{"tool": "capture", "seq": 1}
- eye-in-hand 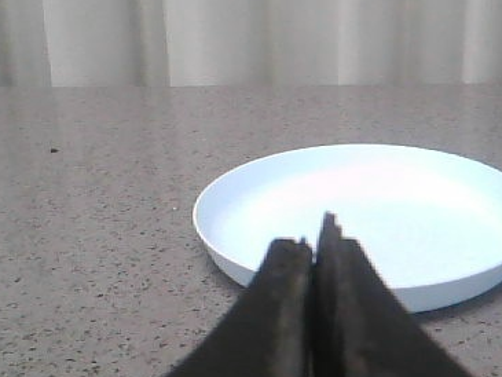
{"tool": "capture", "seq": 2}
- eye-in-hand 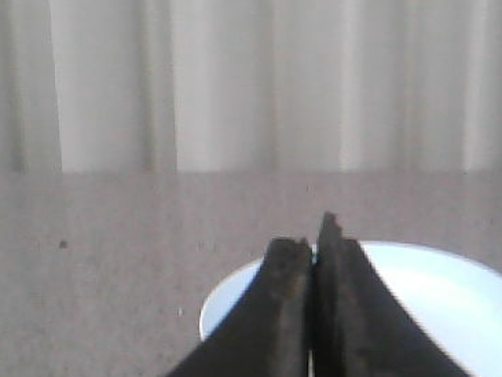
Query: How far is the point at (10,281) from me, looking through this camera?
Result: 0.502 metres.
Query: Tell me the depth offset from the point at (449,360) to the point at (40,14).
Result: 0.657 metres.
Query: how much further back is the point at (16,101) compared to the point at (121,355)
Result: 0.382 metres.
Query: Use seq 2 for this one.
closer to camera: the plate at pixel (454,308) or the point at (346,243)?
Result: The point at (346,243).
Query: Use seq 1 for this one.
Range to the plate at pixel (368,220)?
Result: 0.394 metres.
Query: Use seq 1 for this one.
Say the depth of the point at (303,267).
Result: 0.106 metres.
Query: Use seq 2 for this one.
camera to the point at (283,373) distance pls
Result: 0.075 metres.
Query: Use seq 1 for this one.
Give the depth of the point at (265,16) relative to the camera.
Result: 0.703 metres.
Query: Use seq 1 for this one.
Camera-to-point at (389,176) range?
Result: 0.442 metres.
